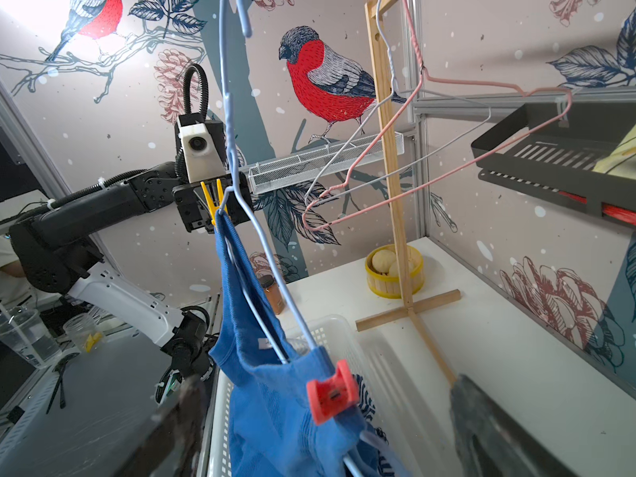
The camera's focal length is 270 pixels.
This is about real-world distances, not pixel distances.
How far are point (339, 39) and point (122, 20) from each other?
52.8 cm
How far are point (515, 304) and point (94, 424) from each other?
100.1 cm
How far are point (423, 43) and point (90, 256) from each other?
92.5 cm
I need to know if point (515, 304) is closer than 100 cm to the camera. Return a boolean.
true
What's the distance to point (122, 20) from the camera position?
63.2 cm
